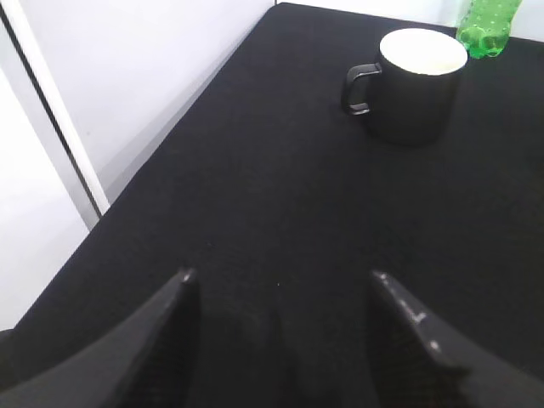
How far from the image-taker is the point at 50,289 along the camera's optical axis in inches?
12.40

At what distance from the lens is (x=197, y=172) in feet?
1.31

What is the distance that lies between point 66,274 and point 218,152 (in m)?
0.17

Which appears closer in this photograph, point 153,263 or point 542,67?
point 153,263

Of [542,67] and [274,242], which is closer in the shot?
[274,242]

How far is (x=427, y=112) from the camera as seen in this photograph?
1.312 feet

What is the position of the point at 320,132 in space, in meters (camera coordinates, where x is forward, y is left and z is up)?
(0.438, -0.051, 0.061)

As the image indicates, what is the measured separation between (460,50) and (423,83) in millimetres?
59

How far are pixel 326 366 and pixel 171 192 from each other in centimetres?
20.0

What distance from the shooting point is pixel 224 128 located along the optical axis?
442mm

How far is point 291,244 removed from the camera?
0.34m

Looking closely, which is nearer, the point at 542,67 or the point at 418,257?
the point at 418,257

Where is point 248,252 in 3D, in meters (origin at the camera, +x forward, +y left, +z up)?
(0.336, 0.019, -0.051)

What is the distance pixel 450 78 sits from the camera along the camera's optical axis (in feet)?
1.25

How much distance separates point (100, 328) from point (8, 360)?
0.06 meters

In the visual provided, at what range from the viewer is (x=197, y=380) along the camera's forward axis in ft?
0.89

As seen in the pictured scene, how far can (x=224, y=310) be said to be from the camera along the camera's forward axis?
303mm

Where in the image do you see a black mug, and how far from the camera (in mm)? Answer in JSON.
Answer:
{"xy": [412, 81], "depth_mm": 380}
